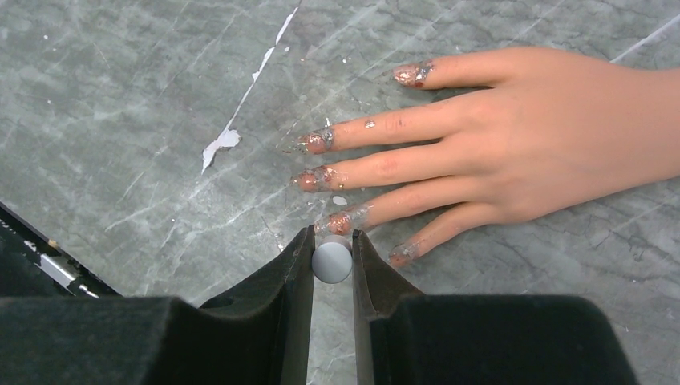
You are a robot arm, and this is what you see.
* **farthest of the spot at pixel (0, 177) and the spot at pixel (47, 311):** The spot at pixel (0, 177).
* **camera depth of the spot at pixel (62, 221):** 23.8 cm.
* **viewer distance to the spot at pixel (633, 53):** 17.9 cm.
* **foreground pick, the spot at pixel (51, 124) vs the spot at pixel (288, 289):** The spot at pixel (288, 289).
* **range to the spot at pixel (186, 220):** 22.2 cm.
